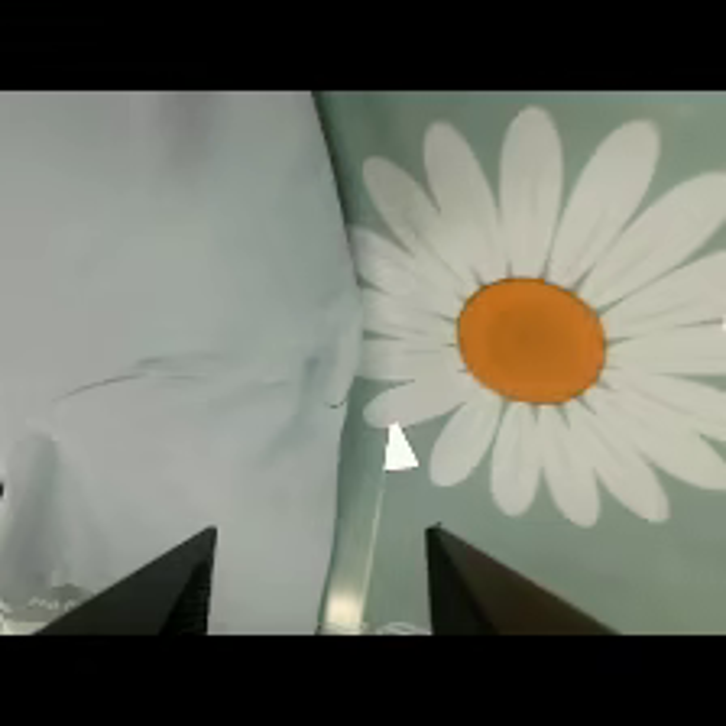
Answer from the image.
Operator: Say the depth of the surface at x=695, y=319. Report lengths in centimeters. No need to be exact. Spell it out.
Robot: Eighteen centimetres.
Operator: Give me the depth of the surface at x=257, y=212. Report lengths in centimeters. No need to be exact. Spell it out.
Robot: Twenty-two centimetres.
Operator: Depth-wise, the surface at x=691, y=247 or the surface at x=419, y=416: which comes first?
Robot: The surface at x=691, y=247.
Operator: Range to the surface at x=228, y=205? Report lengths in centimeters. No need to be exact. Spell it out.
Robot: Twenty-two centimetres.
Operator: Report the point-to-point distance between the surface at x=419, y=416 and the surface at x=257, y=212. Report lengths in centimeters. No need to be exact. Spell it out.
Robot: Eight centimetres.
